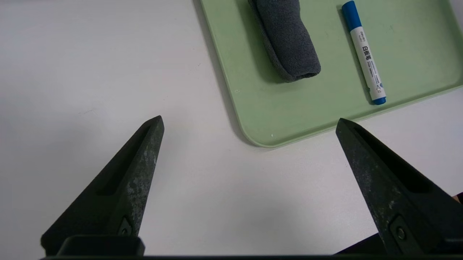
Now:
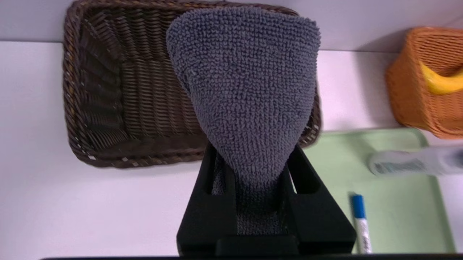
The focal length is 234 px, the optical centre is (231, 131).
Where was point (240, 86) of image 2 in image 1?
moved
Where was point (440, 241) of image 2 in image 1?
[450, 51]
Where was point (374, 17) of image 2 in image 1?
out of view
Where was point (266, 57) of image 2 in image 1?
moved
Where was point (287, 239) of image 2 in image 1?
on the gripper
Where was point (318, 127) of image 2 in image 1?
out of view
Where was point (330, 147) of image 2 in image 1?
out of view
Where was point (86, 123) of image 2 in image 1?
out of view
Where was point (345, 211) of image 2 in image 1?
[336, 26]
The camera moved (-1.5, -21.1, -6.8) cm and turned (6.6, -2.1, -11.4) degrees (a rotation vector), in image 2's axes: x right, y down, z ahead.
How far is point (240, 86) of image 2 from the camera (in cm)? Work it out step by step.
Same point in image 1: it moved, so can't triangulate
Depth ≈ 8.4 cm
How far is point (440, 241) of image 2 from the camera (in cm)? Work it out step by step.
Same point in image 1: (450, 51)
Lens distortion: small
Corrected for the turn = (450, 51) rotated by (-6.6, 2.1, 11.4) degrees = (471, 123)
Parallax in y = 123 − 241 = -118 px
Pixels from centre = 123 − 131 = -8 px
Depth = (focal length × move down − pixels from centre × move ahead) / parallax = (234 × (-21.1) − (-8) × (-6.8)) / (-118) = (-4937.4 − 54.4) / (-118) = -4991.8 / (-118) = 42.3 cm
